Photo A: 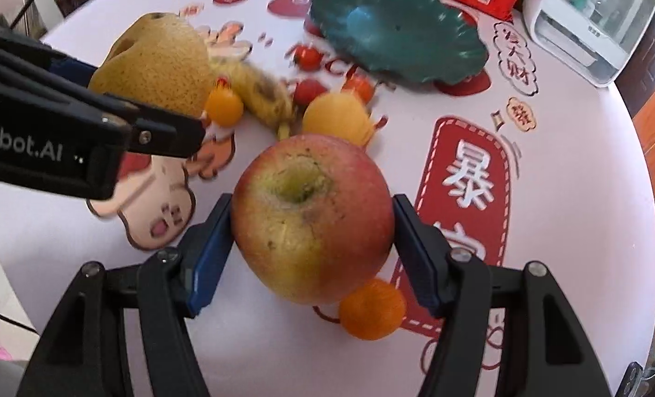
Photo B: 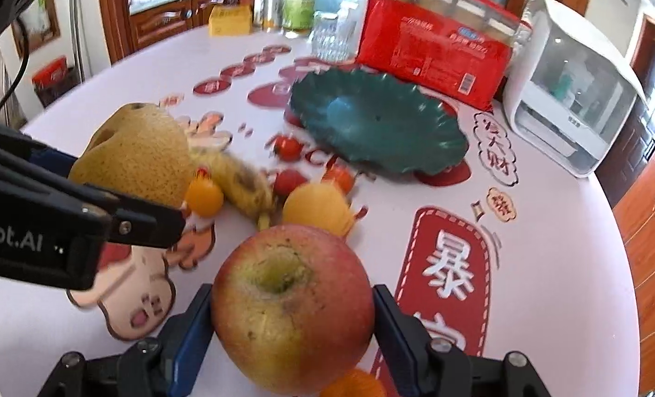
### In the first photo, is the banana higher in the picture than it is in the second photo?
Yes

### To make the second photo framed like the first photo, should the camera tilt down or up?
Down

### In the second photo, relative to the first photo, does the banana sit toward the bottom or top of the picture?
Bottom

